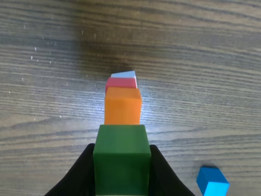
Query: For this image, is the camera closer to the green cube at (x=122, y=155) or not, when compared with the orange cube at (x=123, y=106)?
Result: yes
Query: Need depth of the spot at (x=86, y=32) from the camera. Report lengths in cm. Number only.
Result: 18.1
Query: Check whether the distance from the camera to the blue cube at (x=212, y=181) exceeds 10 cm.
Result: yes
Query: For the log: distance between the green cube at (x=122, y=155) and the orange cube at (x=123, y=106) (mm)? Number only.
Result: 49
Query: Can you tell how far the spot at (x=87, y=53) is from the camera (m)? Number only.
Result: 0.187
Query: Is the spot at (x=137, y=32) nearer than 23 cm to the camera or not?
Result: yes
